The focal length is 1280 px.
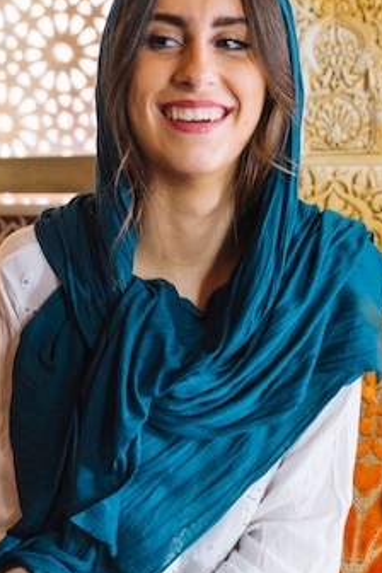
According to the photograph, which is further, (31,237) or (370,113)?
(370,113)

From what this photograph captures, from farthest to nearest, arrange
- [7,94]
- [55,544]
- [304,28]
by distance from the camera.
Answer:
[7,94] > [304,28] > [55,544]

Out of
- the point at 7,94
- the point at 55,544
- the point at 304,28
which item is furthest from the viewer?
the point at 7,94

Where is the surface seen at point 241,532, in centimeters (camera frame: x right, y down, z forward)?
(6, 29, 148)

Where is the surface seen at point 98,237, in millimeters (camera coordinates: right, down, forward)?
(-113, -59, 1562)

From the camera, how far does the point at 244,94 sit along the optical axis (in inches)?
59.1

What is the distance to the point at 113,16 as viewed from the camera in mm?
1526

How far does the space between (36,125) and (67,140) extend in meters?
0.08

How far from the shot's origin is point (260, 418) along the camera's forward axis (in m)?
1.48

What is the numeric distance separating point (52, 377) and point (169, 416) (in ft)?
0.47

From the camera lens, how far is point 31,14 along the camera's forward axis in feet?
9.38

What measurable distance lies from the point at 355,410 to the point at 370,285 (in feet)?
0.51

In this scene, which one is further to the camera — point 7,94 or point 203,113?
point 7,94

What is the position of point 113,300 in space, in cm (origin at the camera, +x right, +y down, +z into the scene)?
(-9, 2, 152)

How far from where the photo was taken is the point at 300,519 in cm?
146

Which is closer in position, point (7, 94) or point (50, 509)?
point (50, 509)

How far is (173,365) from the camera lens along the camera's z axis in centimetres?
149

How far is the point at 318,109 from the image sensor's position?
2.38m

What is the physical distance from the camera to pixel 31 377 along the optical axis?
1484 millimetres

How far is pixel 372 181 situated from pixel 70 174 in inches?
29.9

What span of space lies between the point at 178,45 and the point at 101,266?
27 centimetres

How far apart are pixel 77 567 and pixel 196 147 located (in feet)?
1.61

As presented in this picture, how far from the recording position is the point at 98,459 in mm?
1439
